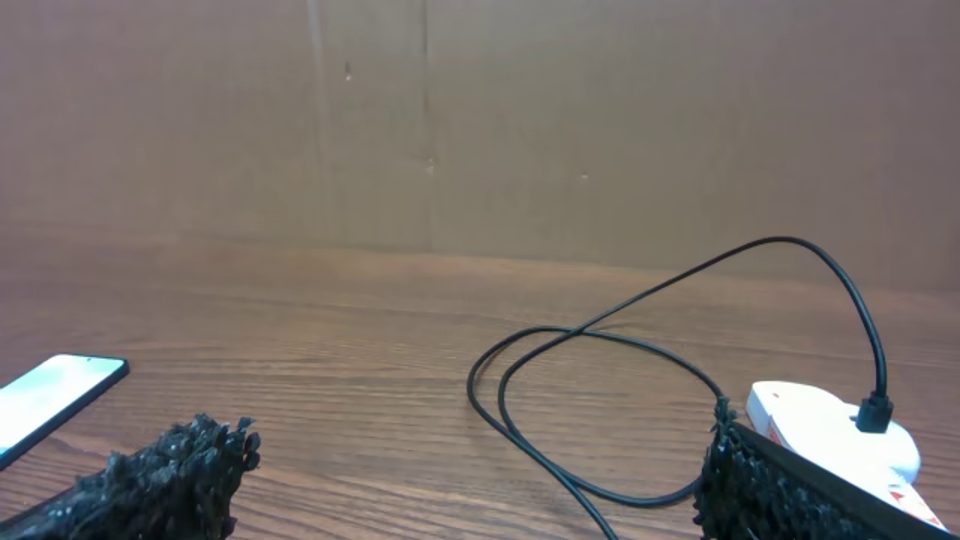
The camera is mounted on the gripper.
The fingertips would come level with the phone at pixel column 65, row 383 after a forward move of 24.1 cm.
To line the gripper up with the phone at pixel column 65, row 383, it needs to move 33.3 cm left.
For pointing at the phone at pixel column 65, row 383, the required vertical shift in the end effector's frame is down.
